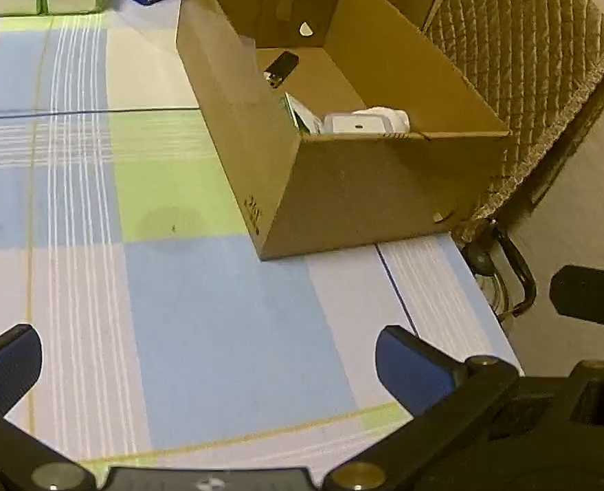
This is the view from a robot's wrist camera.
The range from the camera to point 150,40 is 58.9 centimetres.
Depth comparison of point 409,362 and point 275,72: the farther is point 275,72.
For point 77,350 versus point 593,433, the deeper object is point 77,350.
